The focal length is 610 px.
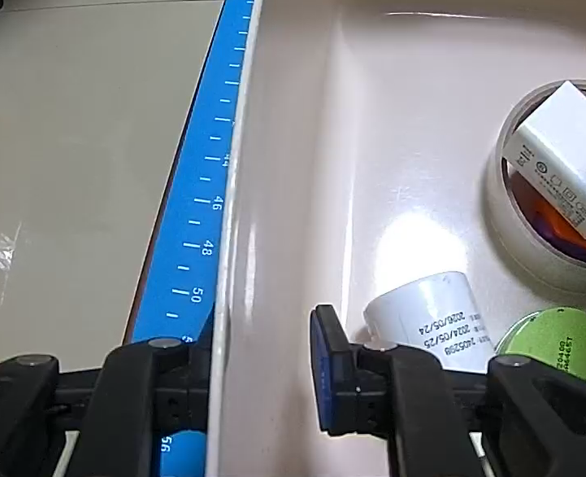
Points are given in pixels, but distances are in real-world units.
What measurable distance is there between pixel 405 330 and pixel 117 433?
128mm

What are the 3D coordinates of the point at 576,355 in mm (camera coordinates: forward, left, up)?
(195, -99, -43)

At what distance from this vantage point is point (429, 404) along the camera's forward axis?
8.3 centimetres

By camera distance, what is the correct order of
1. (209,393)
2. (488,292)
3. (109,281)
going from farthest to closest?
(109,281)
(488,292)
(209,393)

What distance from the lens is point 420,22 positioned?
0.898 feet

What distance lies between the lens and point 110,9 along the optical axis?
2.938 ft

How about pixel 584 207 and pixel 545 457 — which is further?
pixel 584 207

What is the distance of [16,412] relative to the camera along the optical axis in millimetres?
74

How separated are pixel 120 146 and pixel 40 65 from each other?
0.732 feet

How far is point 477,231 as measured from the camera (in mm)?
236

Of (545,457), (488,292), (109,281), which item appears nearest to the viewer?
(545,457)

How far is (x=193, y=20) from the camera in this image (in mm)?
873

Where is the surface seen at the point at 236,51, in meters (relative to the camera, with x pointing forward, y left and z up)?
(0.267, 0.026, 0.085)

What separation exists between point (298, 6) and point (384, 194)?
0.092 meters

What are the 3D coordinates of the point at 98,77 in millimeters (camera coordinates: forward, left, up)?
(846, 289, 235)

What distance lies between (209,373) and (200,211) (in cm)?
14.4

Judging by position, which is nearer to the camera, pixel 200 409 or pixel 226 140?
pixel 200 409

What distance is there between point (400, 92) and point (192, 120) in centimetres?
9.3

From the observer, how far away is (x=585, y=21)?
0.264 meters

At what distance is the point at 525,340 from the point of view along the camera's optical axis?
0.651ft

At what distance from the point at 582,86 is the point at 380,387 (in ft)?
0.643

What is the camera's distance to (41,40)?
0.882 m

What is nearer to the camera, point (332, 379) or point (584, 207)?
point (332, 379)
